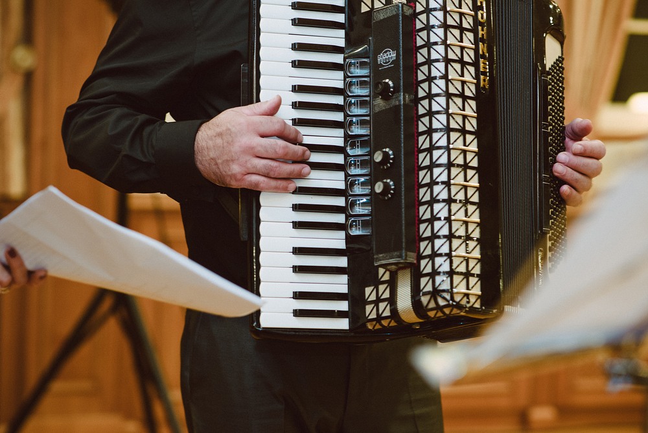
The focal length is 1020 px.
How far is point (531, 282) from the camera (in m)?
1.272
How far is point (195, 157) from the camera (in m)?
1.248
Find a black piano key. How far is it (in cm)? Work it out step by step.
Position in the image: (320, 295)
Edge pixels: (292, 295), (348, 297)
Size in pixels = sqrt((348 - 292)^2 + (297 - 295)^2) = 56 px
Actual size ≈ 6.7 cm
Distance from the camera = focal length * actual size / size in pixels = 1020 * 6.7 / 56 = 122.0 cm
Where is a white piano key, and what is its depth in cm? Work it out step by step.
Position in the image: (300, 321)
Edge pixels: (259, 319), (348, 325)
Size in pixels = sqrt((348 - 259)^2 + (325 - 319)^2) = 89 px
Actual size ≈ 10.6 cm
Distance from the camera = focal length * actual size / size in pixels = 1020 * 10.6 / 89 = 121.5 cm
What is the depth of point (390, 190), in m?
1.205
